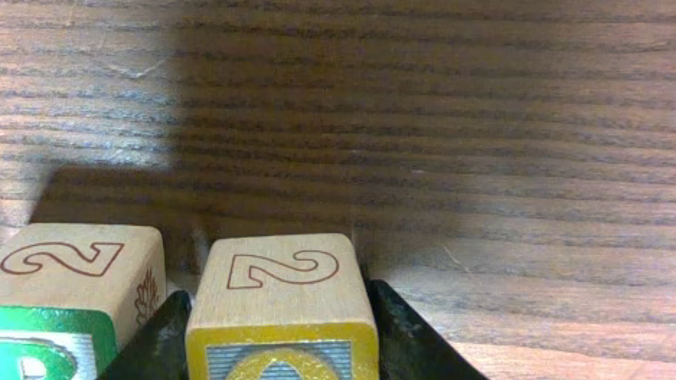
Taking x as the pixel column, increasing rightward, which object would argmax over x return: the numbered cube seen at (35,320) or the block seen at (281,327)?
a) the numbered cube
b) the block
b) the block
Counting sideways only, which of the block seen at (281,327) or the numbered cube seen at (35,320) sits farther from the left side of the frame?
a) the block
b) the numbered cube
a) the block
